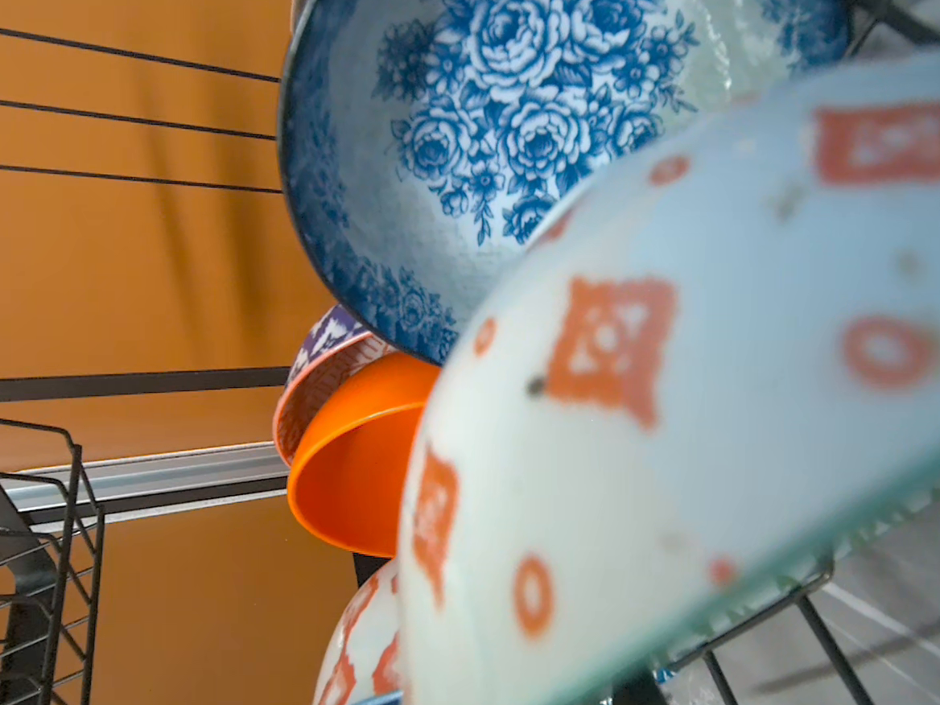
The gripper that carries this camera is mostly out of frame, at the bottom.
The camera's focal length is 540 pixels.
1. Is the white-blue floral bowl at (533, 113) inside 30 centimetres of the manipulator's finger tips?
yes
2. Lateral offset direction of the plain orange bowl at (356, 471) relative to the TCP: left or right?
left
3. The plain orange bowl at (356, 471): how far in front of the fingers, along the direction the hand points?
115 millimetres
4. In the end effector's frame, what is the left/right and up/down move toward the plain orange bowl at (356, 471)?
68 millimetres left and 43 millimetres down
